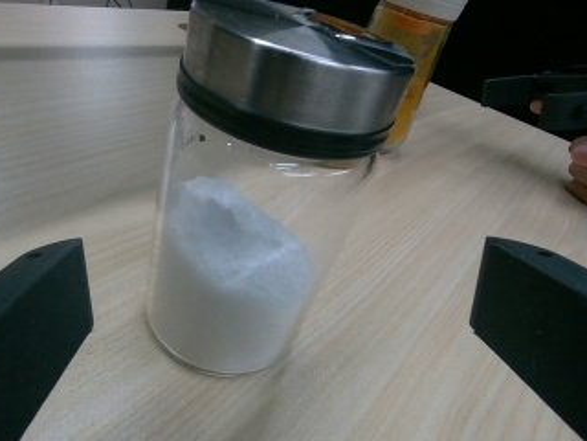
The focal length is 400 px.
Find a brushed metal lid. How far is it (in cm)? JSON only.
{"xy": [292, 83], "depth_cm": 10.1}
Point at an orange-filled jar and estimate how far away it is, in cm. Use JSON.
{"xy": [411, 22], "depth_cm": 34.5}
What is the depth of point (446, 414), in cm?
18.6
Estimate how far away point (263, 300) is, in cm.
14.5
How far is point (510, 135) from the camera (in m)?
0.586
